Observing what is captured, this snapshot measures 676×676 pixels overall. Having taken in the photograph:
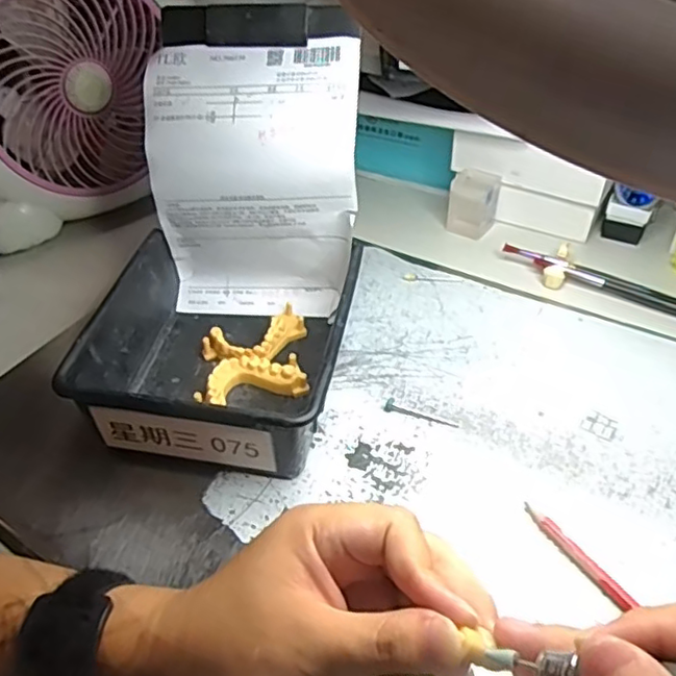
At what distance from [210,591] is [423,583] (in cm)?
8.6

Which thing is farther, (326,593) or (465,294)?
(465,294)

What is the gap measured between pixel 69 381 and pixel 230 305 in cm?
16.8

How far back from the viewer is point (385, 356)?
1.583 ft

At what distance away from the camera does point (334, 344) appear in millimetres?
393

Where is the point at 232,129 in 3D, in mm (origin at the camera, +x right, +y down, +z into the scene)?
(-73, -142, 445)

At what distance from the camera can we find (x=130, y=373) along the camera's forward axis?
45.0 cm

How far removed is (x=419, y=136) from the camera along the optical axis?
67.2 centimetres

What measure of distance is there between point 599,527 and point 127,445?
27.8 centimetres

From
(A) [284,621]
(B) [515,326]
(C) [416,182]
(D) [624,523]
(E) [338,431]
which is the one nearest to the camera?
(A) [284,621]

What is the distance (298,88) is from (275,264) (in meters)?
0.128

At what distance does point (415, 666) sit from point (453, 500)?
16.7 centimetres

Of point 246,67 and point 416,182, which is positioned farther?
point 416,182

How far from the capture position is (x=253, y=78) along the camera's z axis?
0.443 metres

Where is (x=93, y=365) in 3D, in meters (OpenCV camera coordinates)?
(-0.155, 0.017, 0.402)

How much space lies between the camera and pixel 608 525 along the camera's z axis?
375 millimetres

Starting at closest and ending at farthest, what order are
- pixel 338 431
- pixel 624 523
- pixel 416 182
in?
pixel 624 523, pixel 338 431, pixel 416 182

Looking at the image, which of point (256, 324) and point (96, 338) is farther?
point (256, 324)

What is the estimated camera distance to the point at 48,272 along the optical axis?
0.600 meters

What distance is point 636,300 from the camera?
1.706ft

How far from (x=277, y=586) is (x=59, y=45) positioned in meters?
0.526

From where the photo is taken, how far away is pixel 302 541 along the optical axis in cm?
25.9

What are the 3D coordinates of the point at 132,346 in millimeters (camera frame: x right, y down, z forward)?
(-146, 6, 452)
